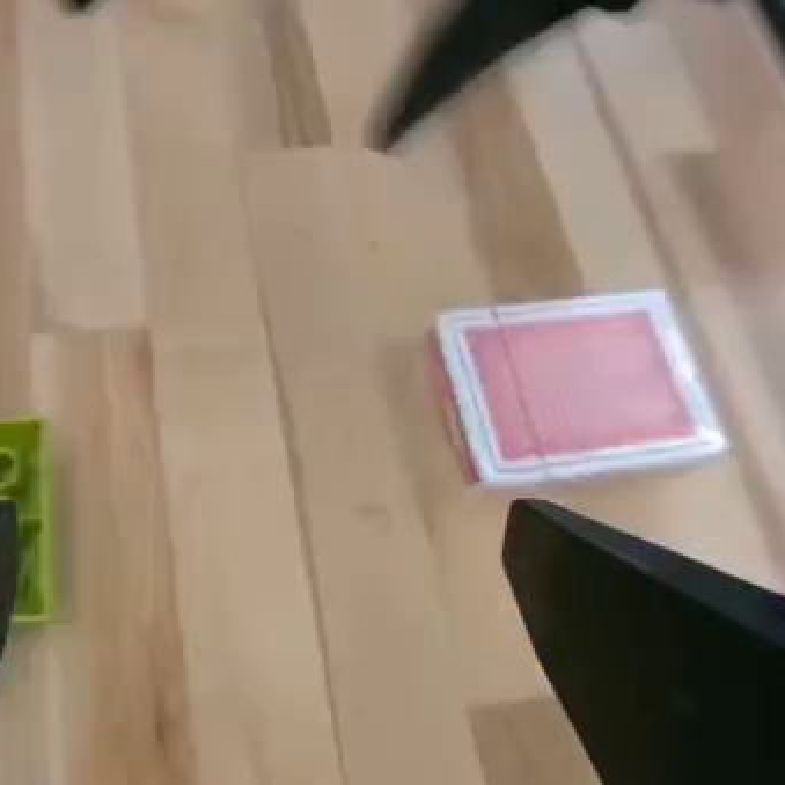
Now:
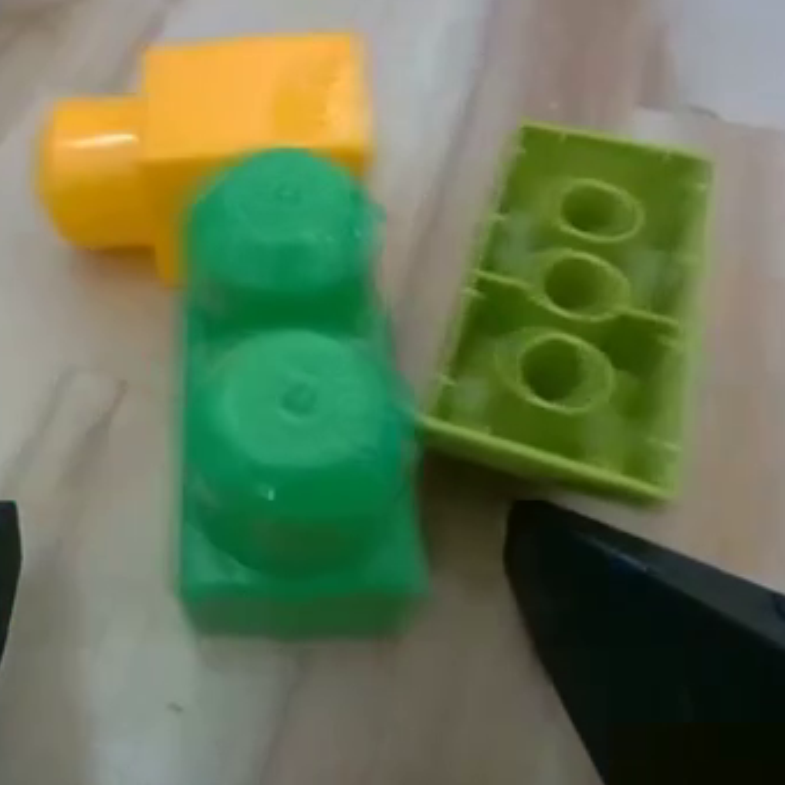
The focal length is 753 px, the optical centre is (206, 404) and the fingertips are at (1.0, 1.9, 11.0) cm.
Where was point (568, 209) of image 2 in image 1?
out of view
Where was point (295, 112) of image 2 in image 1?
out of view
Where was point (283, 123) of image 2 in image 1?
out of view
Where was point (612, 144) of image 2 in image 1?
[0, 424]
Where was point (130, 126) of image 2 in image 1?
out of view
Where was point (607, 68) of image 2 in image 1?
[9, 309]
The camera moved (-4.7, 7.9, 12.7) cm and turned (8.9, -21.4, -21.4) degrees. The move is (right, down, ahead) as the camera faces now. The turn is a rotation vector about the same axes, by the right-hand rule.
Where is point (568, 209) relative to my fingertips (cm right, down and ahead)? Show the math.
Match in image 1: out of view, so can't triangulate
Depth ~ 11.9 cm
Right of the camera = (x - centre x) * depth / focal length = (568 - 206) * 11.9 / 753 = 5.7 cm
Down from the camera = (y - centre y) * depth / focal length = (209 - 404) * 11.9 / 753 = -3.1 cm
From the fingertips = (right, down, depth) - fingertips = (5.7, -3.1, 11.9) - (1.0, 1.9, 11.0) = (4.7, -5.0, 0.9) cm
Would closing now pinch that exact spot? no
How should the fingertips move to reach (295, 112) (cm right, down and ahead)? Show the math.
Match in image 1: out of view, so can't triangulate
Depth ~ 12.1 cm
Right of the camera = (x - centre x) * depth / focal length = (295 - 206) * 12.1 / 753 = 1.4 cm
Down from the camera = (y - centre y) * depth / focal length = (112 - 404) * 12.1 / 753 = -4.7 cm
From the fingertips = (right, down, depth) - fingertips = (1.4, -4.7, 12.1) - (1.0, 1.9, 11.0) = (0.4, -6.6, 1.1) cm
Would closing now pinch that exact spot? no
